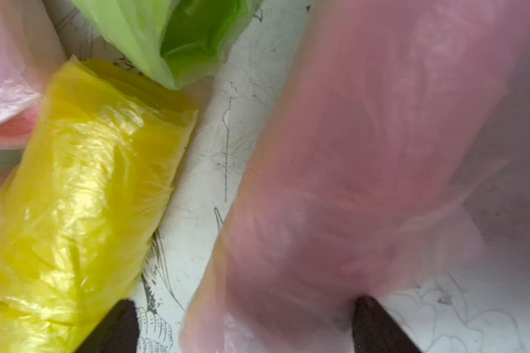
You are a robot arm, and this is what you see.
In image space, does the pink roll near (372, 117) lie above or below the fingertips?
Above.
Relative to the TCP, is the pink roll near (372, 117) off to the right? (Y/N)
Y
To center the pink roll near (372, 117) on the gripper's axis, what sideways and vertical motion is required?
Right: 1.2 in, up: 2.1 in.
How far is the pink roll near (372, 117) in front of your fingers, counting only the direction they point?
Approximately 0.4 in.
